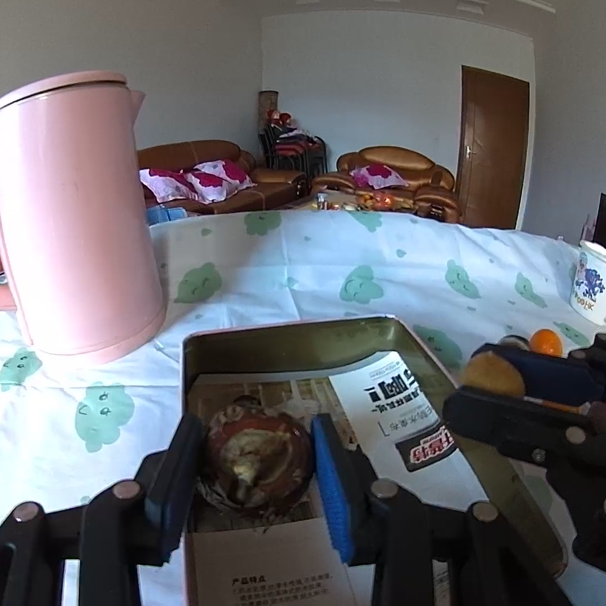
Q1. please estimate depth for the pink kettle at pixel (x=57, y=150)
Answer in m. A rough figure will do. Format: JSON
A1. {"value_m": 0.18}

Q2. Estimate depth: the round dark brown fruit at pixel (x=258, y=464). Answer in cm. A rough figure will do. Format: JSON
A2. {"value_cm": 10}

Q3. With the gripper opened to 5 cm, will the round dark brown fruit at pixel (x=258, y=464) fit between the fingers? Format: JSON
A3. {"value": true}

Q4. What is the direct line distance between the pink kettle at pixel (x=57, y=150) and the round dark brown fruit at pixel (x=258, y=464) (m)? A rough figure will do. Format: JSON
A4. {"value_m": 0.23}

